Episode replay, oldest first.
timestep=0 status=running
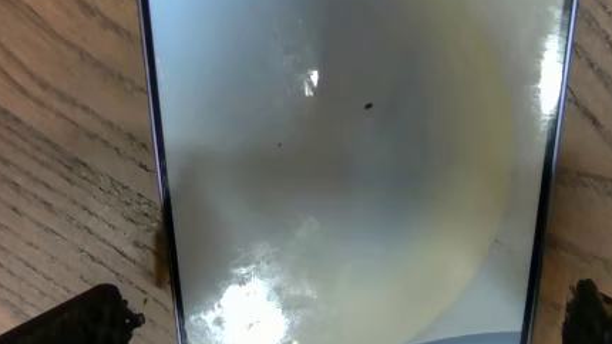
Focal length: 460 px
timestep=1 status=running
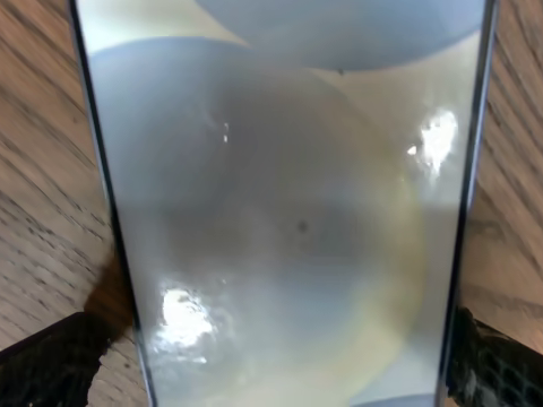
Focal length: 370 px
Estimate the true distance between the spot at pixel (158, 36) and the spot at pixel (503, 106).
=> 75 mm
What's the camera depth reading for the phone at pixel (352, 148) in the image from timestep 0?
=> 88 mm
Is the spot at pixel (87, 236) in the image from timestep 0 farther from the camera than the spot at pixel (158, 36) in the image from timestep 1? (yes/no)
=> yes
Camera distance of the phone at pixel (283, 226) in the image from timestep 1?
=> 87 mm
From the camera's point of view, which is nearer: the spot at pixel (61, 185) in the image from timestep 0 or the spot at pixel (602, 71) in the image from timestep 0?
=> the spot at pixel (602, 71) in the image from timestep 0
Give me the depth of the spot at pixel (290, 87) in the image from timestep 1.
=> 77 mm
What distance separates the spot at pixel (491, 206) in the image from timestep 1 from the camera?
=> 86 mm
